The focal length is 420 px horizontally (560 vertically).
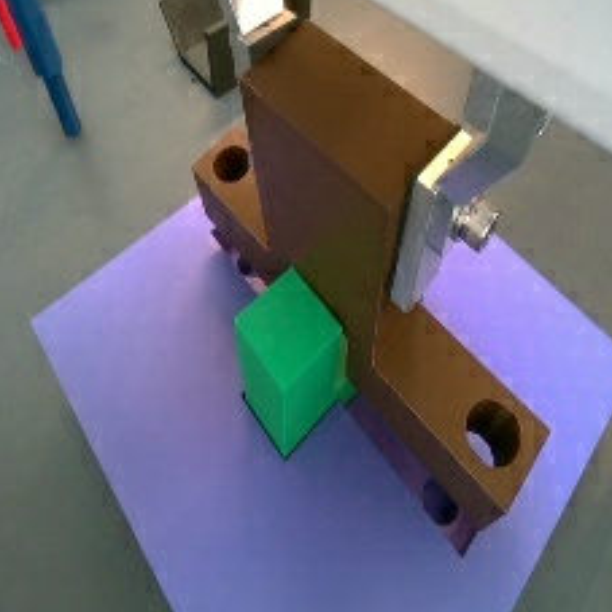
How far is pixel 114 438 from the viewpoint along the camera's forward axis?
19.7 cm

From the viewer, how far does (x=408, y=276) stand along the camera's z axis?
13.5 cm

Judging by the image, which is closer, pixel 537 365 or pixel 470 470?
pixel 470 470

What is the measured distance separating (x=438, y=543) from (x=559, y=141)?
328 mm

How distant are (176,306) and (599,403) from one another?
0.734ft

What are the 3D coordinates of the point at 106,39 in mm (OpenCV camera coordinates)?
(-202, -203, 422)

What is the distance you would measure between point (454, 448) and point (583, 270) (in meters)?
0.227

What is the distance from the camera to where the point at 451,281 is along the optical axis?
243mm

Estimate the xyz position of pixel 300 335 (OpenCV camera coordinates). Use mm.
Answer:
(-2, 8, 161)

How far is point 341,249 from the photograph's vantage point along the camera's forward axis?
14.5 cm

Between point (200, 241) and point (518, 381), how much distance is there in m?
0.184

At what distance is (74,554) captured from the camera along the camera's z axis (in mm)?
224

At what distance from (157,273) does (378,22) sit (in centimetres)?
34.9

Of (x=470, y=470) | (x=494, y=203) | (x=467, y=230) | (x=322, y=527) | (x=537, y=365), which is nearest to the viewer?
(x=467, y=230)

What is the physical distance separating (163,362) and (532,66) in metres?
0.192

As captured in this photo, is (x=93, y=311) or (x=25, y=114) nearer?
(x=93, y=311)

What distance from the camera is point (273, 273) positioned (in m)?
0.211

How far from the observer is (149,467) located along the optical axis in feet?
0.629

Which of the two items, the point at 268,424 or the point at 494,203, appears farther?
the point at 494,203

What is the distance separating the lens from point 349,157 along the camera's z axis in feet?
0.402

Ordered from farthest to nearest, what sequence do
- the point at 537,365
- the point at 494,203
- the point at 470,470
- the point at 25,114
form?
the point at 25,114 > the point at 494,203 > the point at 537,365 > the point at 470,470

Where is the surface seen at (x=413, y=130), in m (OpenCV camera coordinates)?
(0.032, -0.040, 0.126)

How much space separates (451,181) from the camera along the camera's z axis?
108 mm
